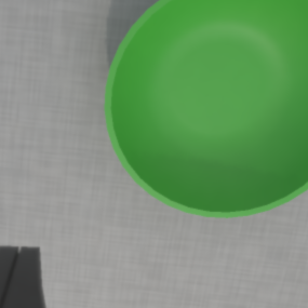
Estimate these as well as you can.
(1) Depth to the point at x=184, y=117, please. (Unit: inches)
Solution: 10.4
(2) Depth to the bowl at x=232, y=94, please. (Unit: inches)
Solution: 10.4
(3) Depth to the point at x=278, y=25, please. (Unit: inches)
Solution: 9.7
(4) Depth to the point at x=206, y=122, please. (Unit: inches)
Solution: 10.5
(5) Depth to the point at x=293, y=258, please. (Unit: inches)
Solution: 12.0
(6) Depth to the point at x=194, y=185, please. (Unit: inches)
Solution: 10.3
